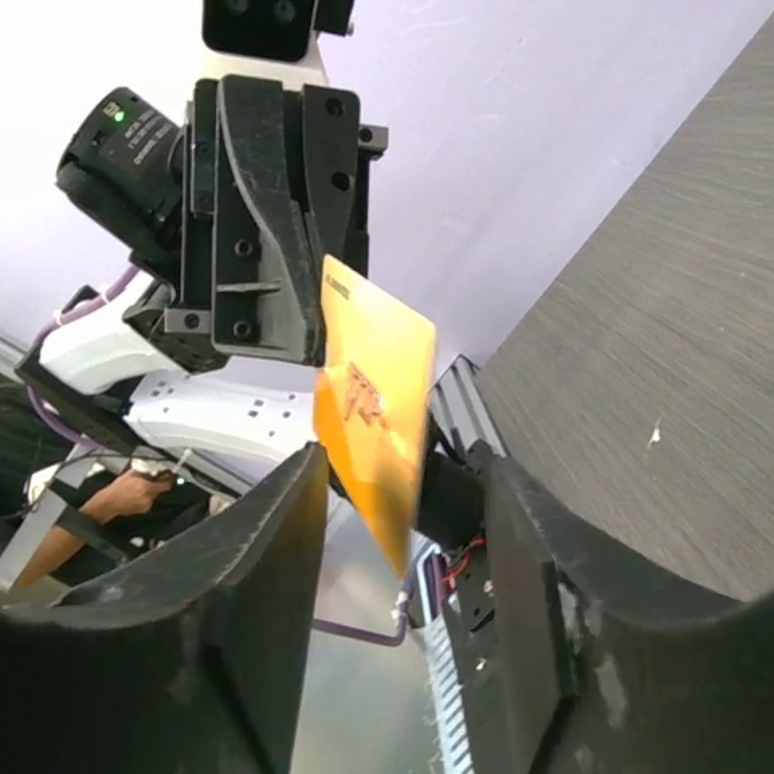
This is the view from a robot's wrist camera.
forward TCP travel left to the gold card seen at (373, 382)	1.8 centimetres
